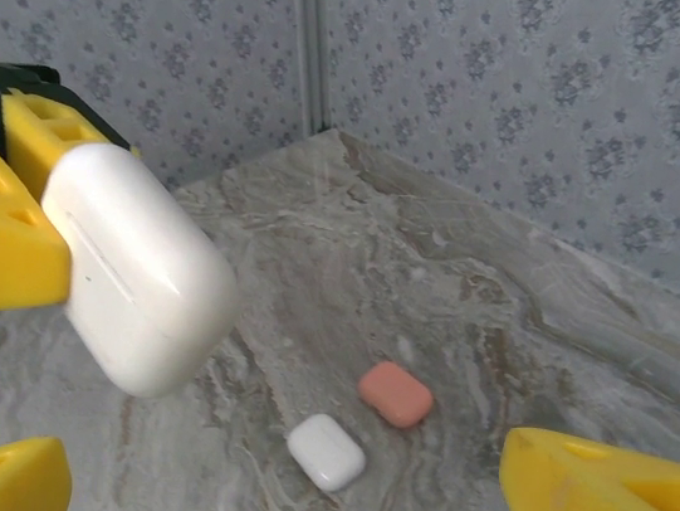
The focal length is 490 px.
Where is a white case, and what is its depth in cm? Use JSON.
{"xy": [327, 452], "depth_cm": 37.3}
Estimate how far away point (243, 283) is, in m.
0.563
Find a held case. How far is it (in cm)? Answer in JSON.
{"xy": [141, 272], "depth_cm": 9.1}
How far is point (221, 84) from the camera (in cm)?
77.4
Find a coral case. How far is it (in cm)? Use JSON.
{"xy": [397, 395], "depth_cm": 40.7}
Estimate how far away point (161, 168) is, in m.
0.787
